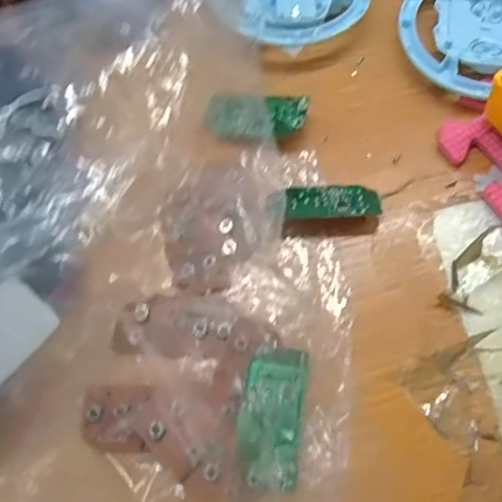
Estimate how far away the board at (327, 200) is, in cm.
29.5
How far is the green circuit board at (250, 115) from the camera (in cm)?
31.5
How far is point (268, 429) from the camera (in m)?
0.24
